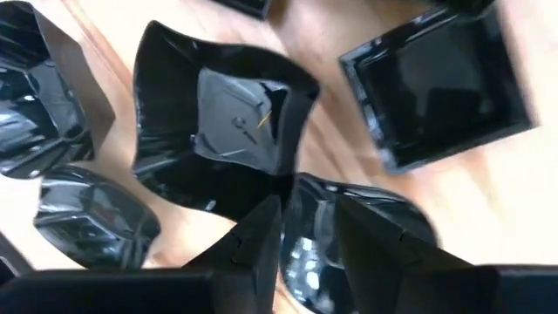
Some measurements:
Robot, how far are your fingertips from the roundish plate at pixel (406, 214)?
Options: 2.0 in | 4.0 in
2.0 in
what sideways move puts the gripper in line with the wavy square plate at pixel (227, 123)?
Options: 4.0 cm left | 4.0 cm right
4.0 cm left
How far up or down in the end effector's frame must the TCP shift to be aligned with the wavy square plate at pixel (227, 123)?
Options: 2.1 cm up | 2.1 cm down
2.1 cm up
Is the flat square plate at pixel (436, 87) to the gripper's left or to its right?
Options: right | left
right
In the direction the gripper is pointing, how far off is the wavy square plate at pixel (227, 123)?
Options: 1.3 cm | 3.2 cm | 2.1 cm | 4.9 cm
4.9 cm
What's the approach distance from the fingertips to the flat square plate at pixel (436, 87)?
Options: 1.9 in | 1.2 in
1.2 in
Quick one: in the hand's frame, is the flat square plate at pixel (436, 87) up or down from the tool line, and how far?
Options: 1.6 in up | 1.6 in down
1.6 in up
